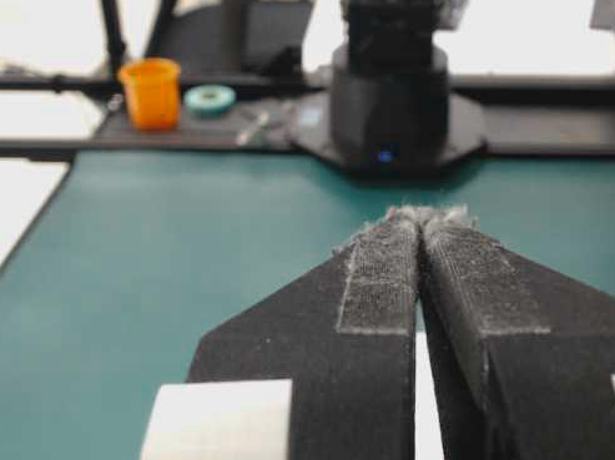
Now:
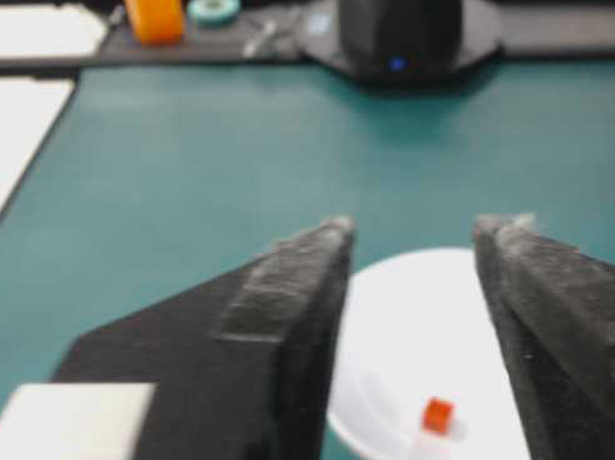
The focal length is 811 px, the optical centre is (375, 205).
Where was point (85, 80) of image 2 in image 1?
[80, 162]
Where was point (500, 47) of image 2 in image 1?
[484, 145]
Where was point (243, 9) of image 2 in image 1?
[238, 101]
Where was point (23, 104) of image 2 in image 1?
[18, 183]
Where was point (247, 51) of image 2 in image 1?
[240, 140]
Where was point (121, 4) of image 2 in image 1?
[120, 92]
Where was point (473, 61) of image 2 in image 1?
[458, 156]
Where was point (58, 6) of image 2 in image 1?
[57, 93]
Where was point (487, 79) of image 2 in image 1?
[471, 174]
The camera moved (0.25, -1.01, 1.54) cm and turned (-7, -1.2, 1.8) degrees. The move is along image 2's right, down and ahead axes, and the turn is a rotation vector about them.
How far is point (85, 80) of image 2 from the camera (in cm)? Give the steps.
In image 1: (80, 162)
Lens distortion: small
With the camera's turn undone = (80, 162) rotated by (7, 1.2, -1.8) degrees = (93, 71)
Parallax in y = 71 - 80 = -9 px, too small to triangulate
Depth ≈ 79.0 cm
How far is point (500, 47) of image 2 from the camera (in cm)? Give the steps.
In image 1: (484, 145)
Lens distortion: small
With the camera's turn undone = (484, 145) rotated by (7, 1.2, -1.8) degrees = (500, 40)
Parallax in y = 40 - 47 = -7 px, too small to triangulate
Depth ≈ 80.5 cm
